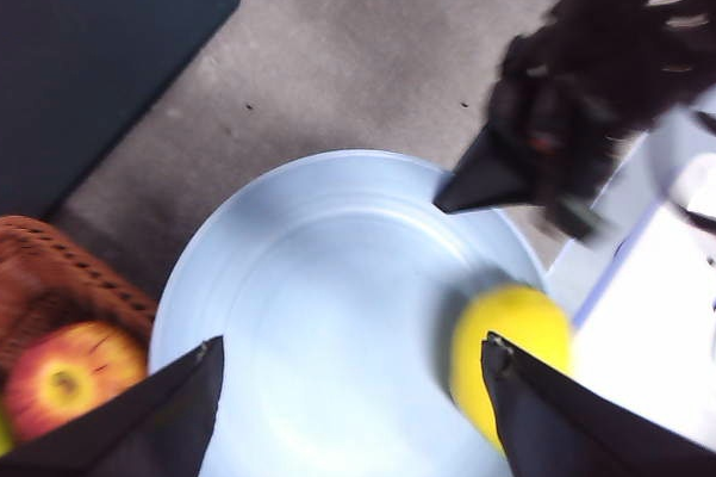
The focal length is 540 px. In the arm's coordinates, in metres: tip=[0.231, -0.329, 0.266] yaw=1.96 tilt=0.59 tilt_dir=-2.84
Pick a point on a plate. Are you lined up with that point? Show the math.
Plate: at (334, 280)
Where the gripper would land: (336, 362)
Offset right in the image ≈ -0.002 m
Offset up in the image ≈ 0.044 m
Image right, in the arm's axes = (cos(yaw), sin(yaw)) = (cos(1.96), sin(1.96)) = (-0.379, 0.925)
Image up, in the arm's axes = (-sin(yaw), cos(yaw)) = (-0.925, -0.379)
Move = offset right × image right + offset up × image up = -0.002 × (-0.379, 0.925) + 0.044 × (-0.925, -0.379) = (-0.040, -0.019) m
Goal = tip + move = (0.231, -0.329) + (-0.040, -0.019) = (0.191, -0.348) m
Distance to move = √((-0.040)² + (-0.019)²) = 0.044 m
Lined up (within 0.02 m)? 0.044 ≥ 0.02, so no
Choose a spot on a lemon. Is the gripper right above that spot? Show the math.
Lemon: at (514, 310)
Where the gripper would land: (336, 362)
Offset right in the image ≈ 0.085 m
Offset up in the image ≈ 0.025 m
Image right, in the arm's axes = (cos(yaw), sin(yaw)) = (cos(1.96), sin(1.96)) = (-0.379, 0.925)
Image up, in the arm's axes = (-sin(yaw), cos(yaw)) = (-0.925, -0.379)
Move = offset right × image right + offset up × image up = 0.085 × (-0.379, 0.925) + 0.025 × (-0.925, -0.379) = (-0.055, 0.069) m
Goal = tip + move = (0.231, -0.329) + (-0.055, 0.069) = (0.176, -0.260) m
Distance to move = √((-0.055)² + 0.069²) = 0.088 m
Lined up (within 0.02 m)? 0.088 ≥ 0.02, so no
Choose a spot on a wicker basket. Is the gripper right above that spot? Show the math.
Wicker basket: at (31, 283)
Where the gripper would land: (336, 362)
Offset right in the image ≈ -0.198 m
Offset up in the image ≈ 0.052 m
Image right, in the arm's axes = (cos(yaw), sin(yaw)) = (cos(1.96), sin(1.96)) = (-0.379, 0.925)
Image up, in the arm's axes = (-sin(yaw), cos(yaw)) = (-0.925, -0.379)
Move = offset right × image right + offset up × image up = -0.198 × (-0.379, 0.925) + 0.052 × (-0.925, -0.379) = (0.027, -0.203) m
Goal = tip + move = (0.231, -0.329) + (0.027, -0.203) = (0.258, -0.532) m
Distance to move = √(0.027² + (-0.203)²) = 0.205 m
Lined up (within 0.02 m)? 0.205 ≥ 0.02, so no
